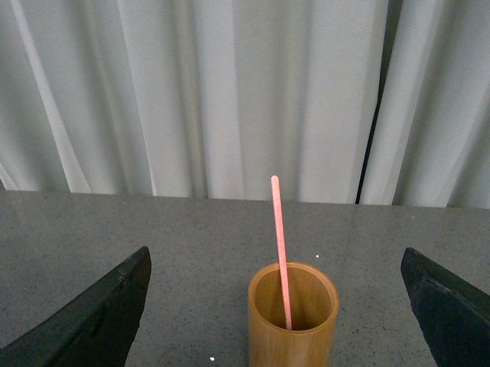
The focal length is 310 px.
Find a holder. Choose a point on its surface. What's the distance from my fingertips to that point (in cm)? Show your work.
Where the fingertips would meet: at (269, 255), depth ≈ 10.0 cm
Holder: at (293, 336), depth ≈ 24.4 cm
Forward = object depth - fingertip depth = 24.4 - 10.0 = 14.4 cm
Right of the fingertips ≈ 3.1 cm
Down from the fingertips ≈ 9.8 cm
Total distance = √(forward² + right² + down²) = √(14.4² + 3.1² + 9.8²) = 17.7 cm
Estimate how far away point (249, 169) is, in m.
0.622
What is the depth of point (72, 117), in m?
0.586
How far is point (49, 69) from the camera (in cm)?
53.5
